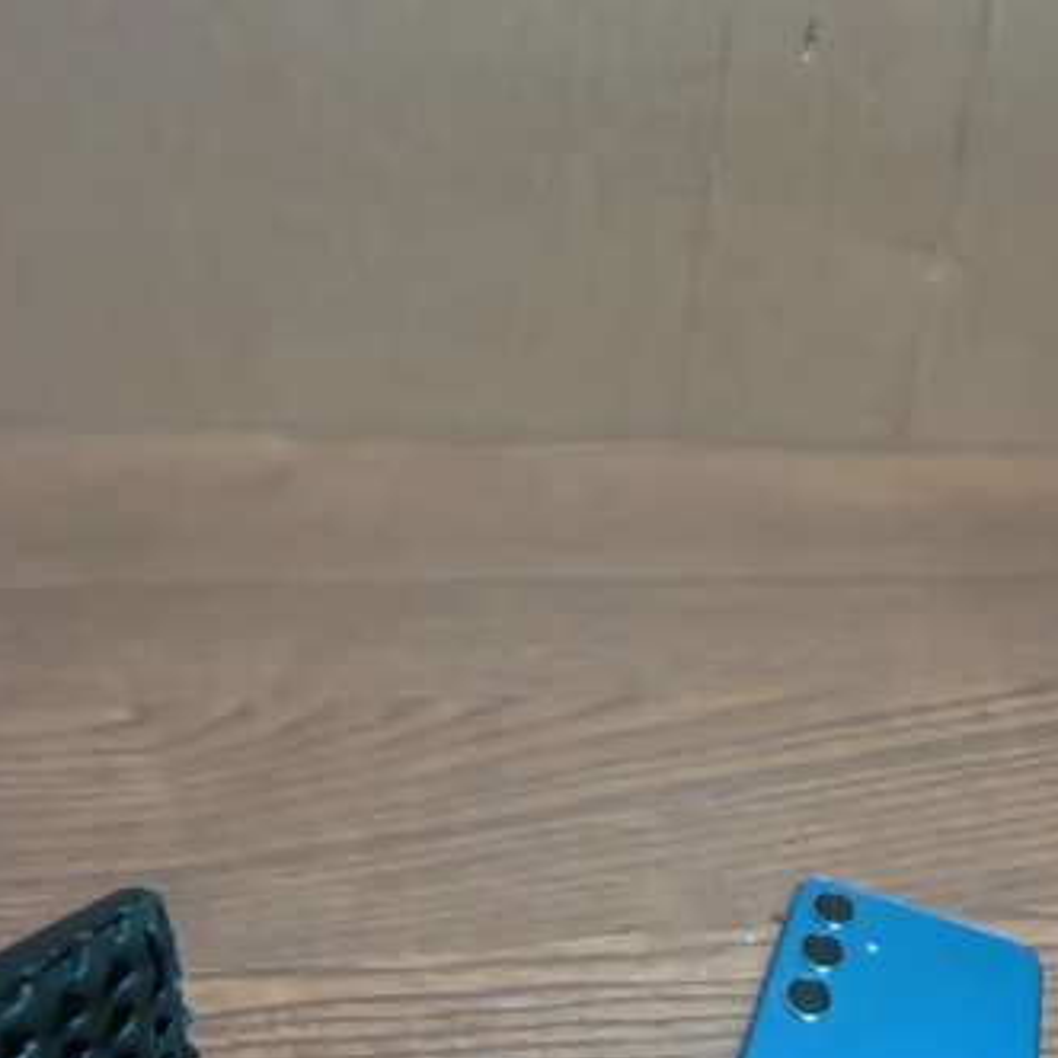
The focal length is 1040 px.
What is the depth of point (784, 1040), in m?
0.272
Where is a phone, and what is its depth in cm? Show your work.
Position in the image: (896, 1018)
Opposite edges: (755, 1014), (1040, 1014)
Span in pixels = 1040 - 755 = 285 px
Real span ~ 8.1 cm
Distance = focal length * real span / span in pixels = 1040 * 8.1 / 285 = 29.6 cm
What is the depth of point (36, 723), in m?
0.356
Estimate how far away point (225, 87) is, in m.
0.503
